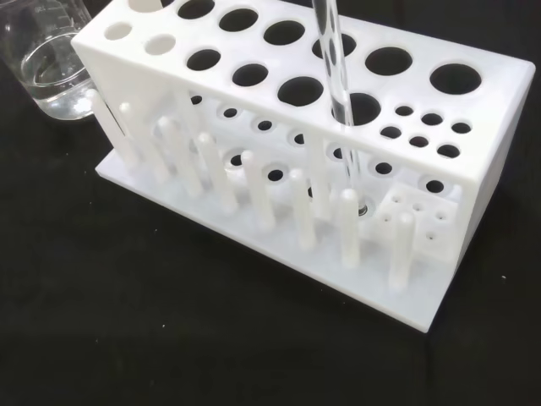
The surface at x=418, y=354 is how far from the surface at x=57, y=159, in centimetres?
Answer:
about 26.5 cm
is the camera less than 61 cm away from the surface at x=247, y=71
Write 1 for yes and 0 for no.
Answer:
1
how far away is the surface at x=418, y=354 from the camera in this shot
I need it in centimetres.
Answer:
about 25.2 cm
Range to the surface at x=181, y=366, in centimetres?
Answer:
about 26.5 cm
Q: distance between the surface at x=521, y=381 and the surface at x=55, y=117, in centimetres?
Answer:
about 33.7 cm
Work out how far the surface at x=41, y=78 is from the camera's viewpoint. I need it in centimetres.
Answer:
about 35.0 cm
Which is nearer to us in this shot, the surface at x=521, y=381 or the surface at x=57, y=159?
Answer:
the surface at x=521, y=381
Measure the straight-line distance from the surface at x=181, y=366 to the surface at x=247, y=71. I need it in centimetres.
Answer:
about 15.3 cm
